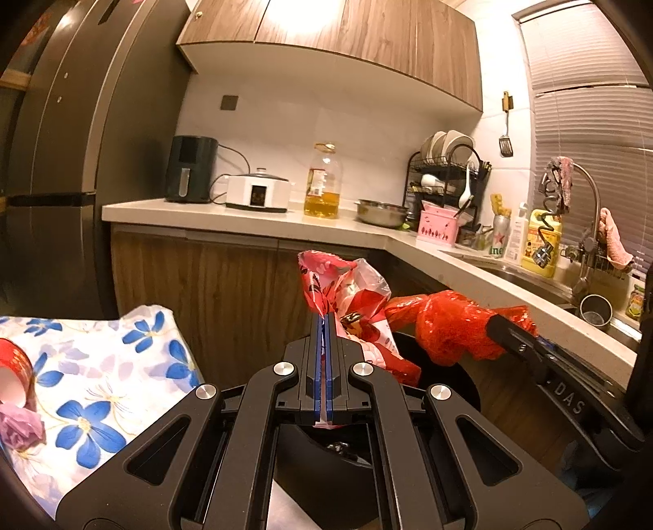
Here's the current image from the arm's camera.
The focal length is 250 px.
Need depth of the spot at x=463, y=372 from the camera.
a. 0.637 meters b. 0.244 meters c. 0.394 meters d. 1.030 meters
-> b
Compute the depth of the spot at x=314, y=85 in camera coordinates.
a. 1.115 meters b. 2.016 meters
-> a
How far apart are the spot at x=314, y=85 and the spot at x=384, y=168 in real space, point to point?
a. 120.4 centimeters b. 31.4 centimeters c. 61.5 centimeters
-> c
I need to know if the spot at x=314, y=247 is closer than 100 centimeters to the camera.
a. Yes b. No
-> a
